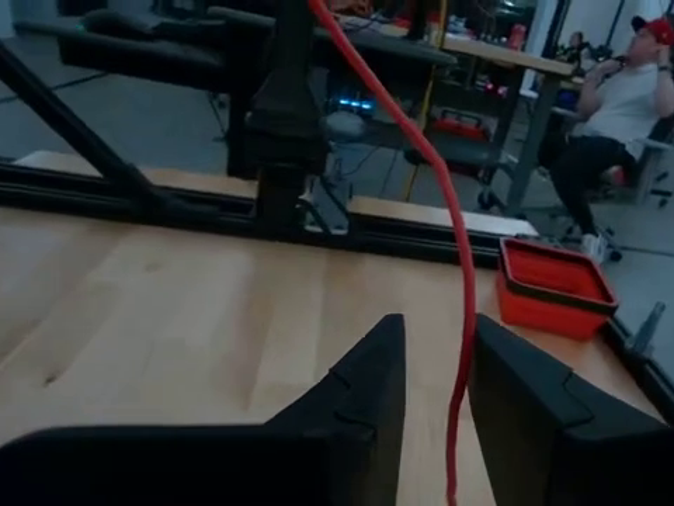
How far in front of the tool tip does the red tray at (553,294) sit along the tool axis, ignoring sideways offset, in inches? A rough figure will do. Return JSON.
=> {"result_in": 12}
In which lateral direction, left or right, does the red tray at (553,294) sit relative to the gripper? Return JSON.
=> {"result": "right"}
